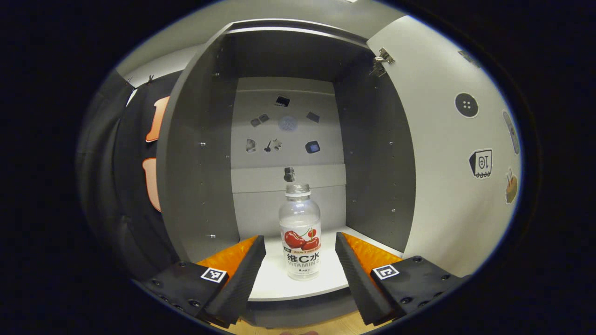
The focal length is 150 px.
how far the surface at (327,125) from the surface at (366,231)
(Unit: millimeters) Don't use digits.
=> Four hundred millimetres
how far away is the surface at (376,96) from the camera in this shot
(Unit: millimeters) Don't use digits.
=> Two hundred eighty-six millimetres
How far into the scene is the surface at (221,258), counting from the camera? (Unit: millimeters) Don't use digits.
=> Eighty-seven millimetres
